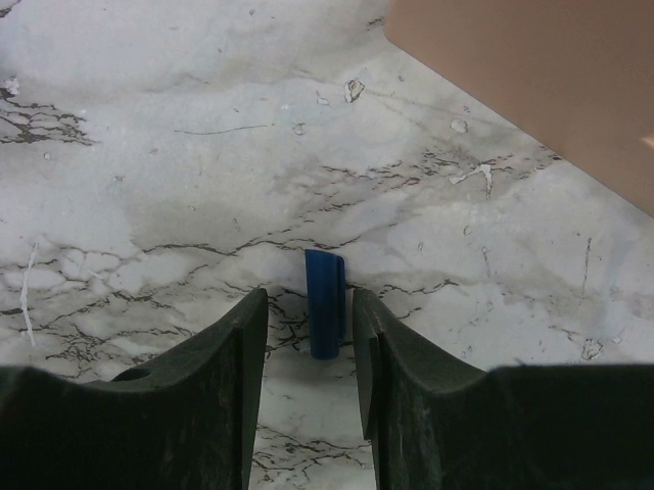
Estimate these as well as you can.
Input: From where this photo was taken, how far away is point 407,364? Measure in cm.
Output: It's about 7.8 cm away.
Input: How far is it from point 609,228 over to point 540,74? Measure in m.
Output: Close to 0.076 m.
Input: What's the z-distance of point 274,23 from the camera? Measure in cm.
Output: I'd say 14.8 cm.
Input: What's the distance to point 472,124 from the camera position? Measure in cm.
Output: 14.9 cm or so.
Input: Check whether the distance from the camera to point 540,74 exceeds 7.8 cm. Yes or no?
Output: Yes.
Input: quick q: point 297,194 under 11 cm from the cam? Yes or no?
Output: No.
